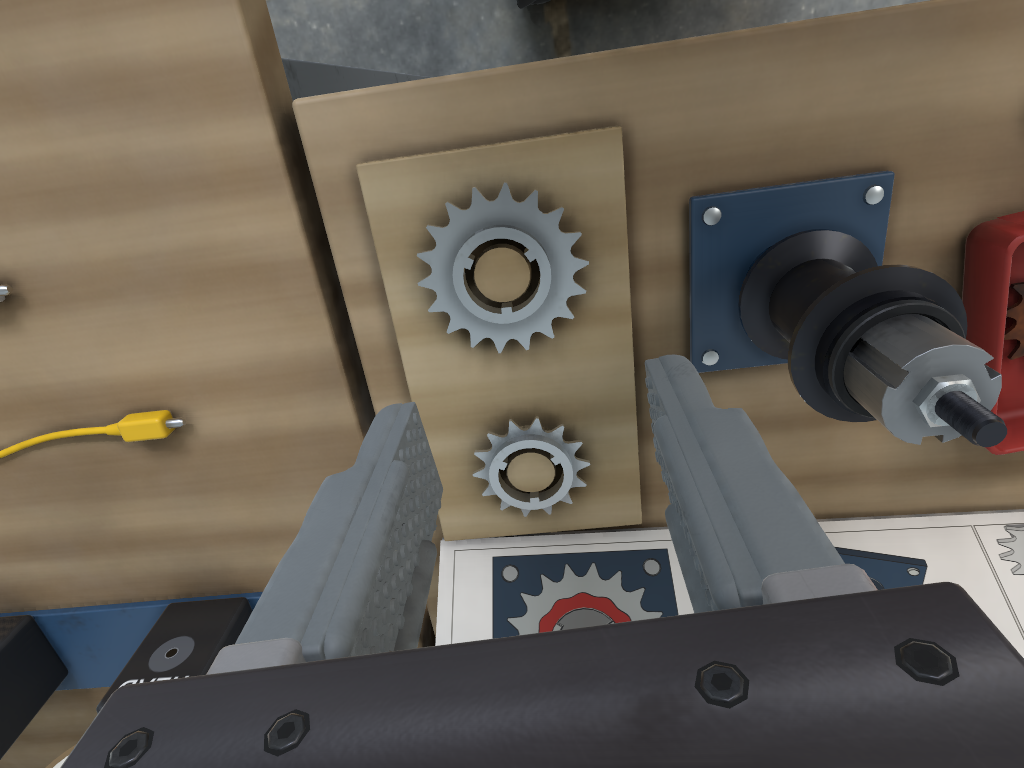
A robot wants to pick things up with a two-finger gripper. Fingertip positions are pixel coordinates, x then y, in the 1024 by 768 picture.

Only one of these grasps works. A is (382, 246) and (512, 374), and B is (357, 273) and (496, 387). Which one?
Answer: A

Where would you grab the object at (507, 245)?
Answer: [[408, 254], [596, 278]]

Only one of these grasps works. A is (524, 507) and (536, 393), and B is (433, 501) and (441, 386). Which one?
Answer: A

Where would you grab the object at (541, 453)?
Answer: [[454, 454], [605, 452]]

